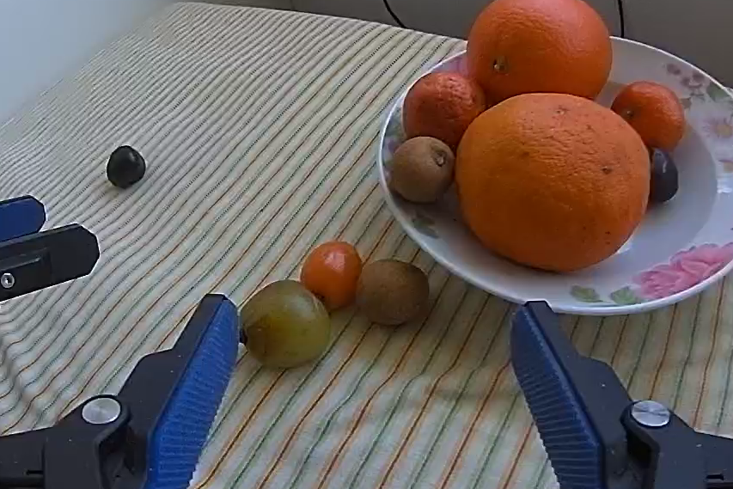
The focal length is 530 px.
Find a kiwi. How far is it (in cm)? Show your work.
Position in the image: (392, 290)
Edge pixels: (357, 292), (429, 292)
Size in pixels = 429 − 357 = 72 px
Actual size ≈ 2.7 cm
Distance = focal length × actual size ÷ size in pixels = 530 × 2.7 ÷ 72 = 19.9 cm
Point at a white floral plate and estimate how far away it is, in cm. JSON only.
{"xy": [688, 240], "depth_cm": 17.7}
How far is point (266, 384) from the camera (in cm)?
18.4
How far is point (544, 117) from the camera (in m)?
0.17
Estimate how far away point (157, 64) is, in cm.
40.6
